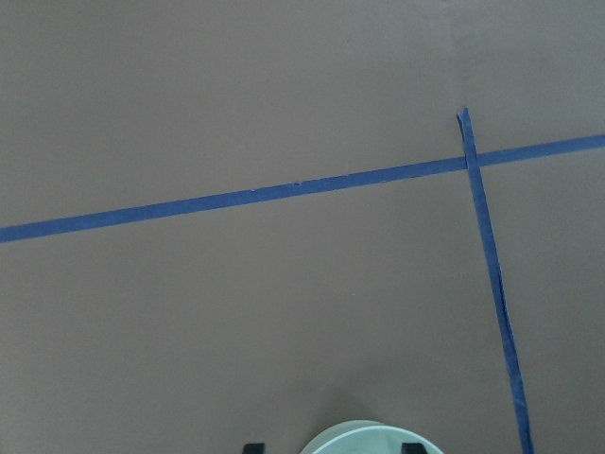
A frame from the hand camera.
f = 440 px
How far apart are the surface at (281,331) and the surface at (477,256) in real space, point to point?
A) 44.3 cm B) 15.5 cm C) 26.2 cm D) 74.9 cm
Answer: B)
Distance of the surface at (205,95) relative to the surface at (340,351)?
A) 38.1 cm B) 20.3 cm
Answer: B)
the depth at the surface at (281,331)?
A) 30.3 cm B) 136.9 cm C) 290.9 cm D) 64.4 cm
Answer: A)
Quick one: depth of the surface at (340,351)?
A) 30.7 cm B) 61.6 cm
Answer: A)
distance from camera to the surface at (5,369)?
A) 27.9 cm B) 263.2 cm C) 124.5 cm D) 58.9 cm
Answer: A)
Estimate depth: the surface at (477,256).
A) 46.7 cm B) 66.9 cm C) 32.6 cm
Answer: C)
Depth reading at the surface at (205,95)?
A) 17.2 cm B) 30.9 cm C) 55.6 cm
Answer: B)
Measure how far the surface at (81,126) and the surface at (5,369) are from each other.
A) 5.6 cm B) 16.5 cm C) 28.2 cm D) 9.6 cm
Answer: B)
